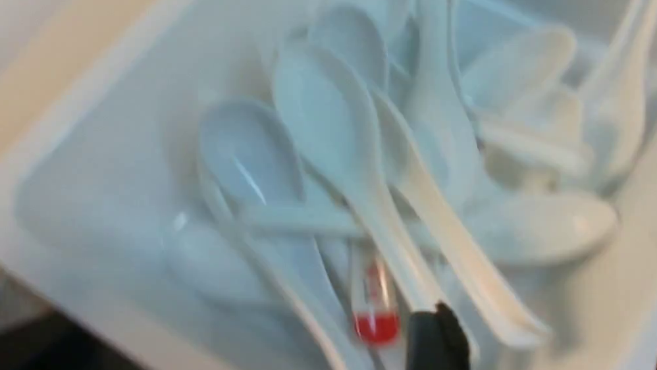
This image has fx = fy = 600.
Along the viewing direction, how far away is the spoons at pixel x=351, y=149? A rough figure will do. 26 cm
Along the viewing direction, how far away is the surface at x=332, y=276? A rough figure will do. 26 cm
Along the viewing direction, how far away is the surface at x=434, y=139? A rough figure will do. 27 cm
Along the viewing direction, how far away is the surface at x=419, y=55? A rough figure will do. 28 cm
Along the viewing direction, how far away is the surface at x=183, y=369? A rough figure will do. 18 cm
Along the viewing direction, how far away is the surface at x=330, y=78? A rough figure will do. 27 cm
